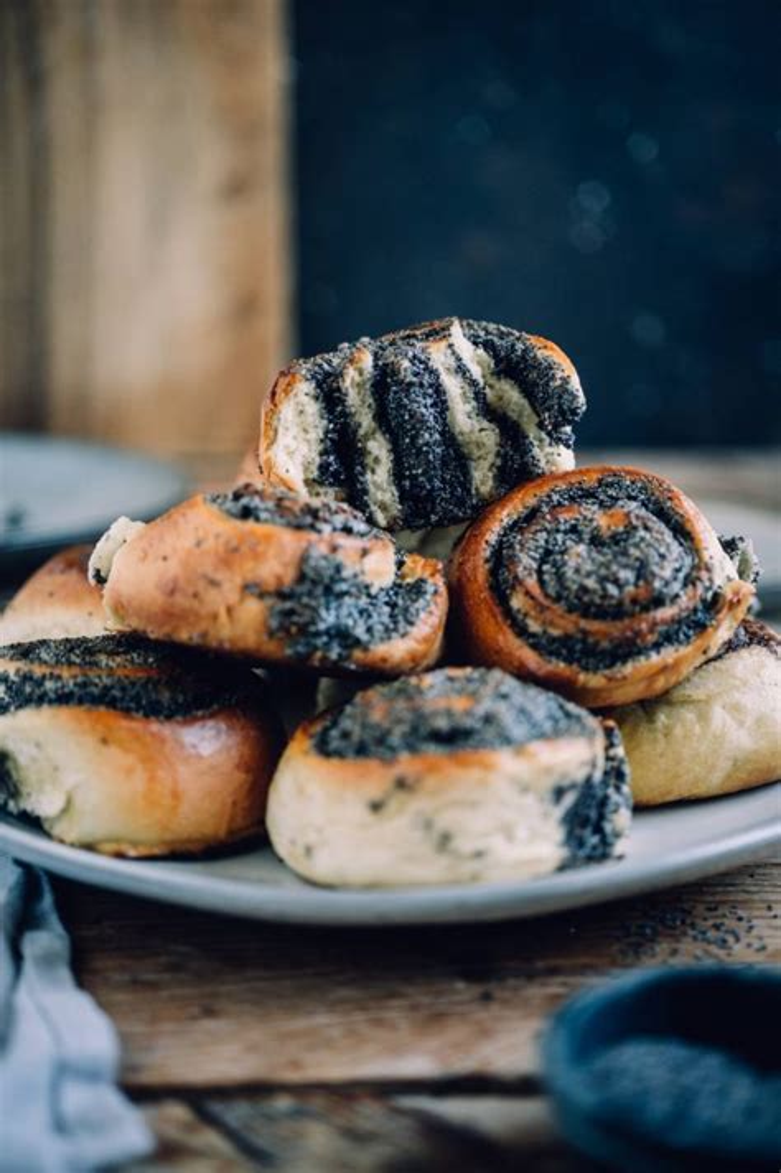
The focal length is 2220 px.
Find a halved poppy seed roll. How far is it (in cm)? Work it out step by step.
Pixel: (450, 785)
Edges: (269, 798), (625, 771)
Size in pixels = √((625 − 269)² + (798 − 771)²) = 357 px
Physical size ≈ 8.0 cm
Depth = focal length × physical size ÷ size in pixels = 2220 × 8.0 ÷ 357 = 49.7 cm
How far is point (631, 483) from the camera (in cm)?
58.1
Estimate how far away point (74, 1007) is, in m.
0.48
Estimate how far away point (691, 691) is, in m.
0.57
